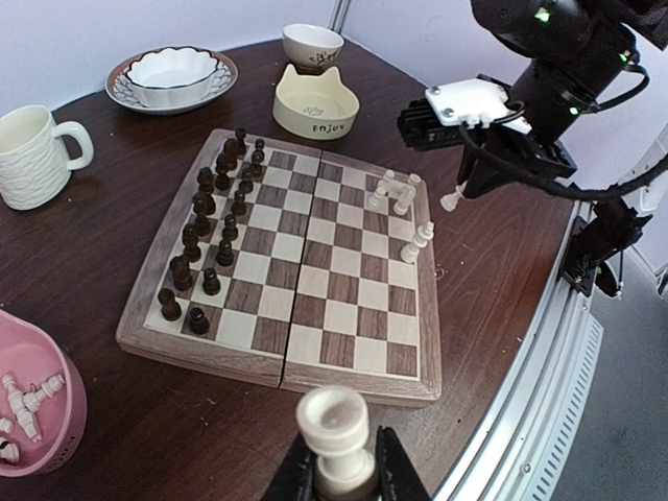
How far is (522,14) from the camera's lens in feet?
0.46

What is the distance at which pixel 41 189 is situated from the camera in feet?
0.95

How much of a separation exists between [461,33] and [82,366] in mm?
861

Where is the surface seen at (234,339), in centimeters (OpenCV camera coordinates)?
(-8.9, 6.4, 27.3)

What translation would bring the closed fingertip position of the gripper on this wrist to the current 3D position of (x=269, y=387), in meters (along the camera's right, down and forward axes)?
(-0.064, 0.055, 0.190)

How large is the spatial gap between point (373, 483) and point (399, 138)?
1.772 ft

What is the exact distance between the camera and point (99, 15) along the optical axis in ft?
1.17

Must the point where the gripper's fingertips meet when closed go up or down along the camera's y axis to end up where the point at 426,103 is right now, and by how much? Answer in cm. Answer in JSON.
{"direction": "up", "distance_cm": 16.6}

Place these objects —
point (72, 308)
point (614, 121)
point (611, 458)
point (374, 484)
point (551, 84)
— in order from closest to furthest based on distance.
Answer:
point (374, 484) → point (551, 84) → point (72, 308) → point (611, 458) → point (614, 121)

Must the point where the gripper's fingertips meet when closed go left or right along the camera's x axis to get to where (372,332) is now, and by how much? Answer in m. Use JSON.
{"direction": "right", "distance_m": 0.024}

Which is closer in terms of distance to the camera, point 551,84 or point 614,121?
point 551,84

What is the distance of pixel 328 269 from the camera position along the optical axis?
33.5 cm

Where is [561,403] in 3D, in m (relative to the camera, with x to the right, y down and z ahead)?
(0.262, 0.171, 0.345)

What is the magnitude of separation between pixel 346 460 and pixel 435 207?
0.44 meters

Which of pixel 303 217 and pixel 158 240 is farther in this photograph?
pixel 303 217

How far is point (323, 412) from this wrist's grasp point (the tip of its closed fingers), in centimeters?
4.0

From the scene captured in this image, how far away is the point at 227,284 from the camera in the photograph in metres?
0.30

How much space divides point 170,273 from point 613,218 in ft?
1.90

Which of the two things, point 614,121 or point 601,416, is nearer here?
point 601,416

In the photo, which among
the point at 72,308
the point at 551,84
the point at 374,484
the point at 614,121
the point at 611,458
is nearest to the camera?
the point at 374,484

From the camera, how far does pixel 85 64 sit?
0.40m

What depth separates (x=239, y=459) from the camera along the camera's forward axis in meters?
0.24

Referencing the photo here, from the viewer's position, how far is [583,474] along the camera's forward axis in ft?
0.97

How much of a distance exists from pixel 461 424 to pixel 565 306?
0.26m

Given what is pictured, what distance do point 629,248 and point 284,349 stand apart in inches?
29.58

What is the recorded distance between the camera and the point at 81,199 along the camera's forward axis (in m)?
0.33

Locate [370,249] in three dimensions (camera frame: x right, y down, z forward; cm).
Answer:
(2.7, -1.2, 36.3)
